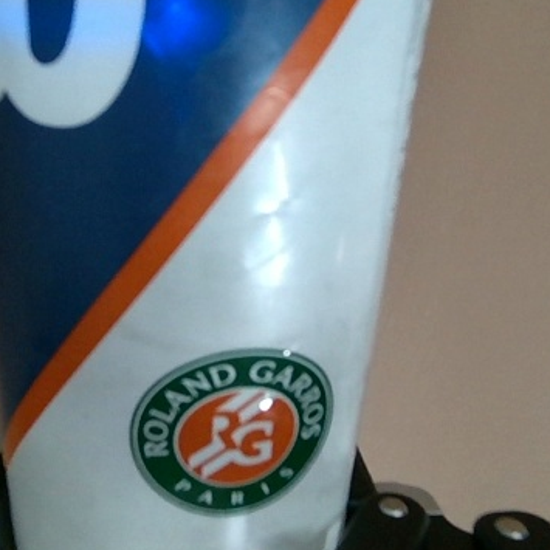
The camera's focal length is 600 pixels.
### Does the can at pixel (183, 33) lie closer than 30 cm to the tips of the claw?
Yes.

